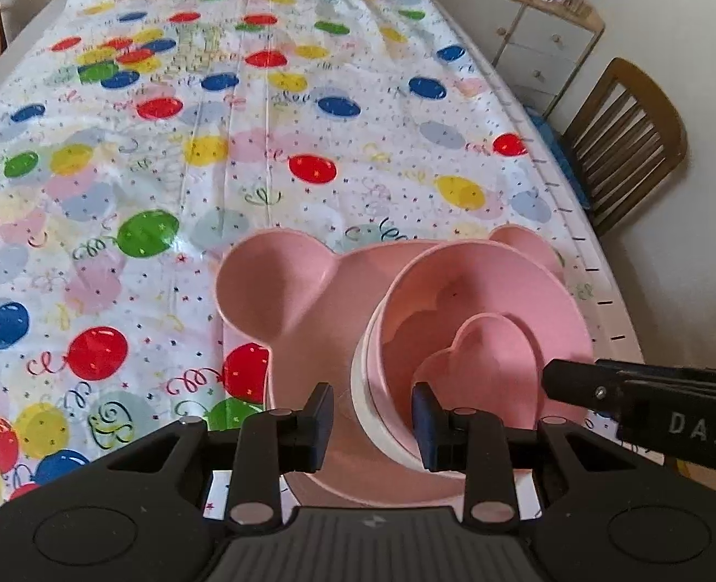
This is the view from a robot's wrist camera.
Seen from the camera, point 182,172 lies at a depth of 13 in.
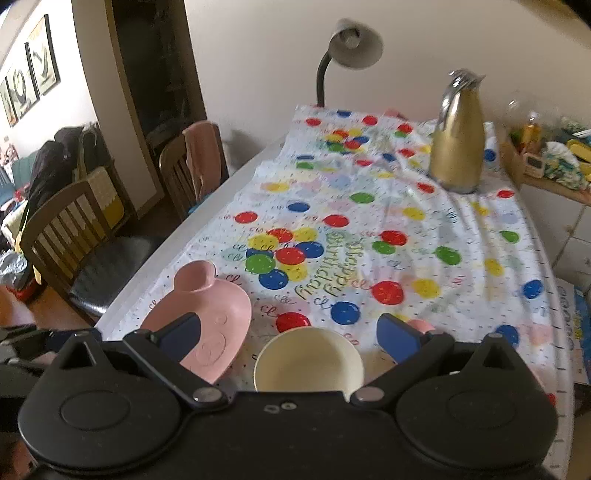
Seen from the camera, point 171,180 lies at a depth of 37 in.
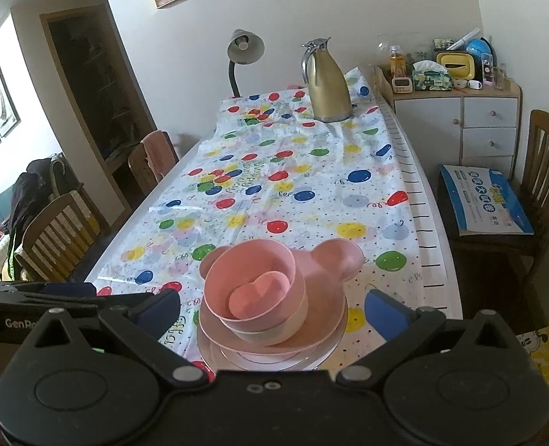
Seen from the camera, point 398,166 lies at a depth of 23 in.
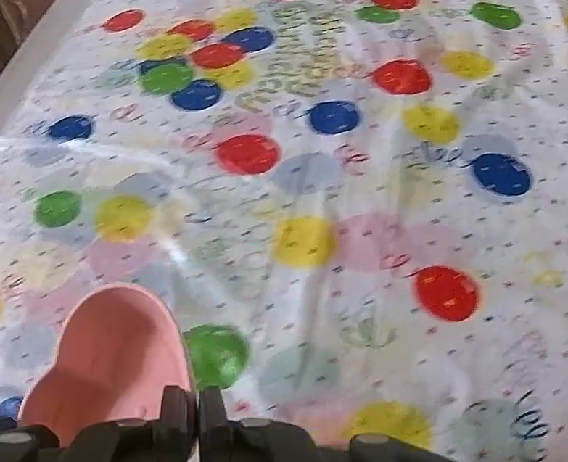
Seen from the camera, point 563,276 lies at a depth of 13 in.
